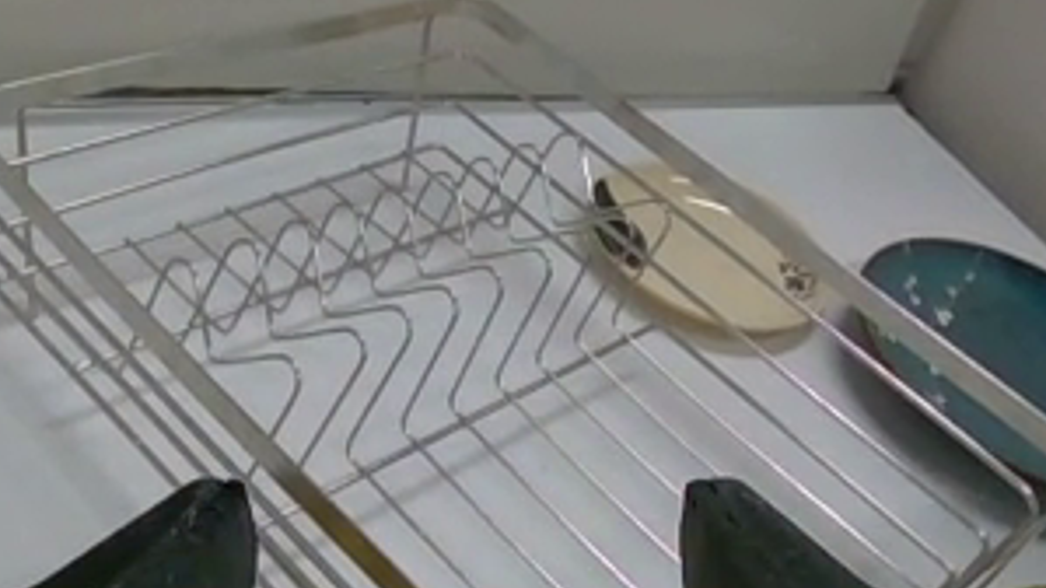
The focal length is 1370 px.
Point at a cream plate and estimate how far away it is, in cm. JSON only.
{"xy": [680, 243], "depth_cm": 81.1}
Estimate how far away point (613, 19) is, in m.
0.920
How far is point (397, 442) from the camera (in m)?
0.627
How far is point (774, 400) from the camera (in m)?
0.734
